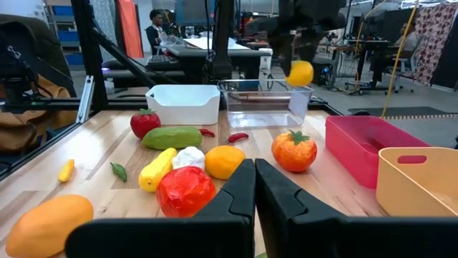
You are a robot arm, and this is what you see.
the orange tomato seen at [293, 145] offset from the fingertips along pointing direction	274mm.
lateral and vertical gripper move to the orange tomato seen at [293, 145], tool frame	96mm to the right, 111mm down.
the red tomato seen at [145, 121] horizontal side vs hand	Left.
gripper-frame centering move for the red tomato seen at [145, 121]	202mm to the left, 103mm down.
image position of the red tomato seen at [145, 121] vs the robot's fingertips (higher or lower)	Higher.
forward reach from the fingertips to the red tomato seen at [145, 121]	384mm.
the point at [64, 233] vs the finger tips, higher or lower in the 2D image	Lower.
